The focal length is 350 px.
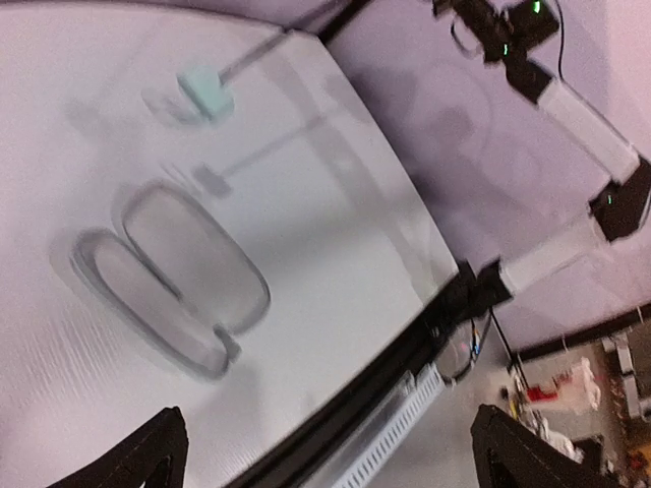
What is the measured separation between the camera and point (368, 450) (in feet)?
1.345

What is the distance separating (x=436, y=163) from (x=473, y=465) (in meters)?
0.666

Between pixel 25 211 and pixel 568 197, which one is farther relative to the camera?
pixel 568 197

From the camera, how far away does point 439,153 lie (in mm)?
777

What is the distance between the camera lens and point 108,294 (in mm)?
301

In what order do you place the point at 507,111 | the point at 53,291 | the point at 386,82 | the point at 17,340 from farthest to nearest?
the point at 386,82 > the point at 507,111 > the point at 53,291 > the point at 17,340

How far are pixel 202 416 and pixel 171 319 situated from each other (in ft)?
0.341

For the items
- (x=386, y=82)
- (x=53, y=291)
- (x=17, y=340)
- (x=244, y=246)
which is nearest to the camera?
(x=17, y=340)

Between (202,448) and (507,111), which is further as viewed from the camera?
(507,111)

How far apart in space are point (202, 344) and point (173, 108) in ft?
1.091

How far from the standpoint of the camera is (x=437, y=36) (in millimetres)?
690

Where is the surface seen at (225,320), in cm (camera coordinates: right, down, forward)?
(-10.2, 8.3, 37.5)

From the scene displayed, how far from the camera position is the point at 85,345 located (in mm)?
267

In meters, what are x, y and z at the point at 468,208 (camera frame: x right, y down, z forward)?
(0.356, -0.087, 0.769)

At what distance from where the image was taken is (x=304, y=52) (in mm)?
790

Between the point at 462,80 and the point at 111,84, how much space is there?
2.311 ft

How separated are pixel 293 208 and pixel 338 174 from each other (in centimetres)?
15.6

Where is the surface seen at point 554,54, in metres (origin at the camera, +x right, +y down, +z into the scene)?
(0.502, -0.404, 0.542)

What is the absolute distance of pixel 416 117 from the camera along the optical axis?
0.788m

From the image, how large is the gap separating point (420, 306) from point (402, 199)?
0.248 metres

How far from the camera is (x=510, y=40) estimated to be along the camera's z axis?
394 mm

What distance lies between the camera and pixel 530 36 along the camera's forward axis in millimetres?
373

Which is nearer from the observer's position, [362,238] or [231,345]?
[231,345]
